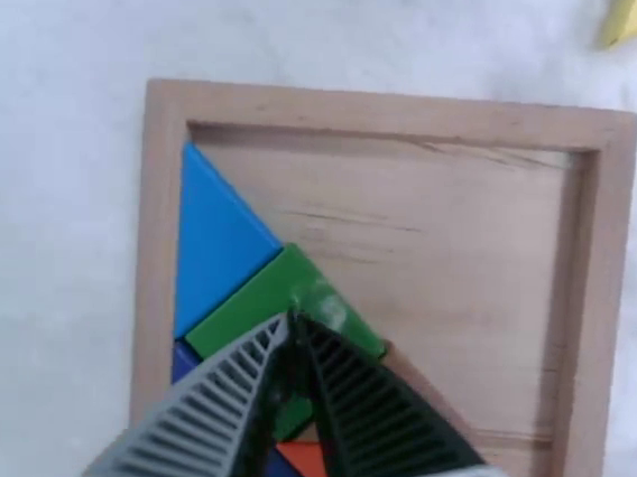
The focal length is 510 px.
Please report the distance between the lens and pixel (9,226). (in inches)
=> 4.7 inches
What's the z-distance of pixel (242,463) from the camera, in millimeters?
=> 87 millimeters
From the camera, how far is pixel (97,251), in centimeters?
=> 12.0 centimeters
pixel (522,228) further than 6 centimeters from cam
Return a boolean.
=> true
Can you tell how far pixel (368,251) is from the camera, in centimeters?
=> 12.1 centimeters
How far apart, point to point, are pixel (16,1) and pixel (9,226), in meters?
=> 0.051 meters
